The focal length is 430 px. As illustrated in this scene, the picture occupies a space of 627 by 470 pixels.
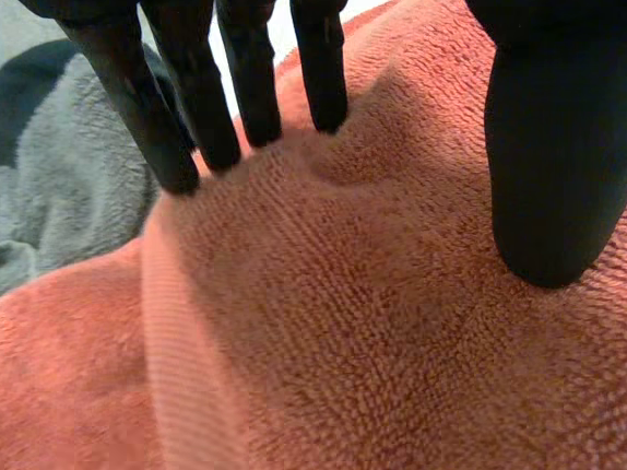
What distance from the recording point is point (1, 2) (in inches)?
18.81

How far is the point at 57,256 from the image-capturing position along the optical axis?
0.188m

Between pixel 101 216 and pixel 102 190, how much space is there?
0.046 ft

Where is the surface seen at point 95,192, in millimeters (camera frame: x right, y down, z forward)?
(-103, -20, 203)

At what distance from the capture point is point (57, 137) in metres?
0.220

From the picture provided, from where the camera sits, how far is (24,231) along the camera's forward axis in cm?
20.3

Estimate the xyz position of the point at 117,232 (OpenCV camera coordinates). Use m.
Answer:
(-0.088, -0.001, 0.193)

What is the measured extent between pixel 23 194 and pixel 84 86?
2.39 inches

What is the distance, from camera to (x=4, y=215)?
215 millimetres

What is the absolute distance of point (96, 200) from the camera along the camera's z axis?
201 millimetres

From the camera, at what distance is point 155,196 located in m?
0.209

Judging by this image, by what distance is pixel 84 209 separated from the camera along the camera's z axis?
20.0cm

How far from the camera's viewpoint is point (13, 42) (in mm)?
495

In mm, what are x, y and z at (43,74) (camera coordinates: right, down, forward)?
(-177, -105, 282)
